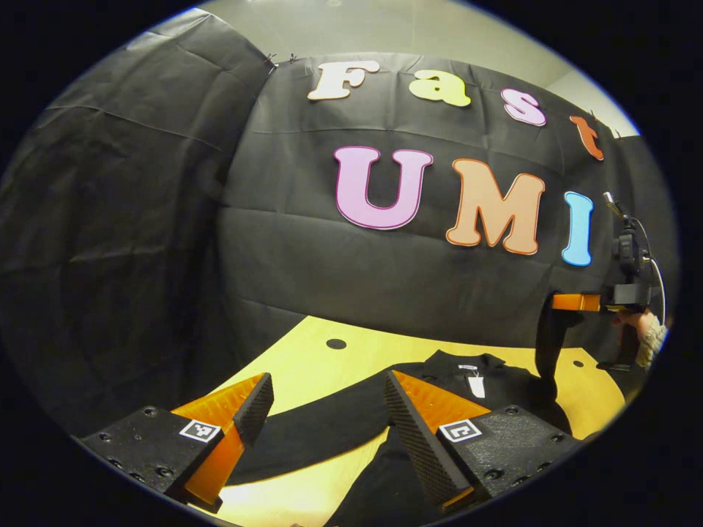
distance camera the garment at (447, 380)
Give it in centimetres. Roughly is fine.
43

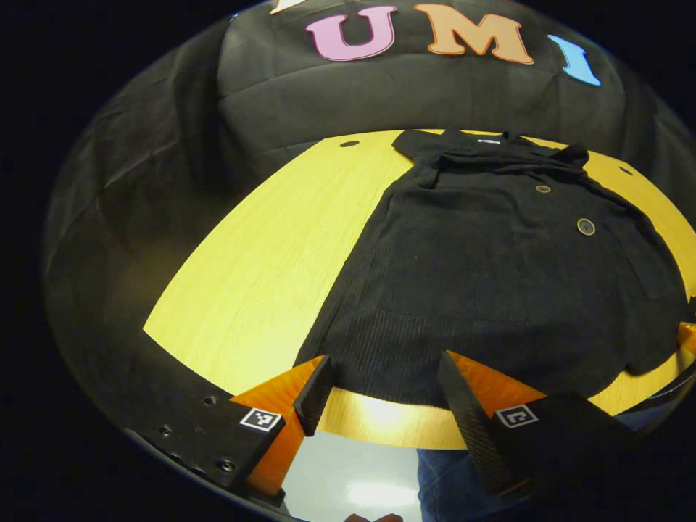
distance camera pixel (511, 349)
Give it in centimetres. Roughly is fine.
11

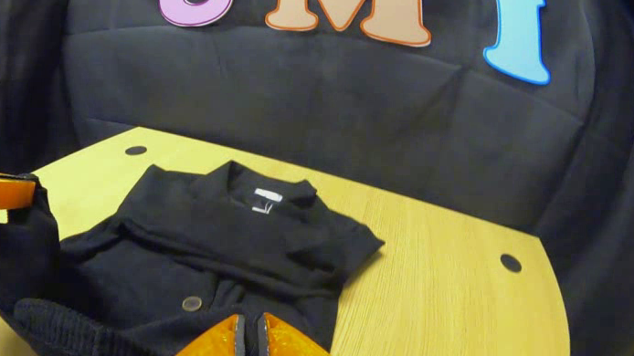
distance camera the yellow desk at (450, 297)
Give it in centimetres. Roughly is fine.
36

